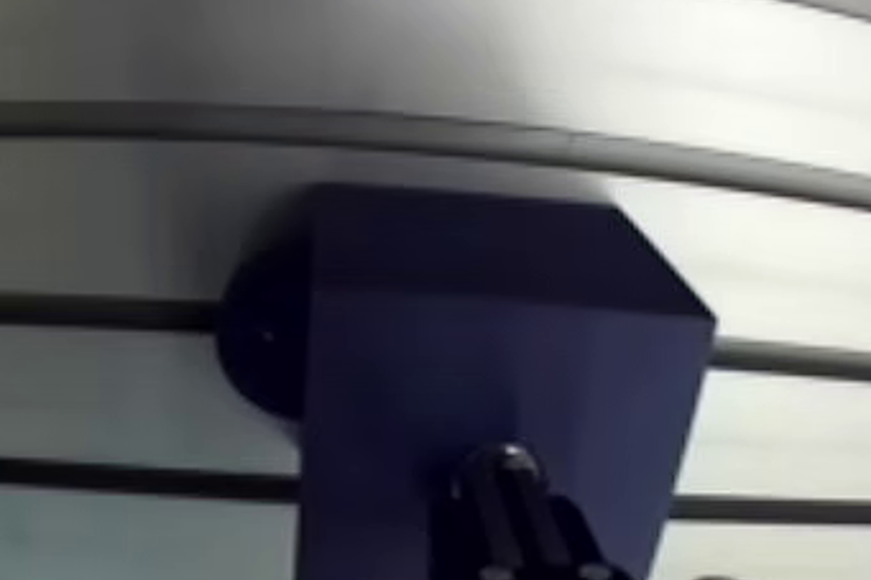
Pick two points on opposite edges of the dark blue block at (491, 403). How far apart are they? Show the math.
Real span ≈ 7.3 cm
Edge pixels: (304, 399), (692, 409)
Apparent span = √((692 - 304)² + (409 - 399)²) = 388 px
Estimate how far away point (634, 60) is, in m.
0.212
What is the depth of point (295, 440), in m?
0.263
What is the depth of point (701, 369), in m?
0.173
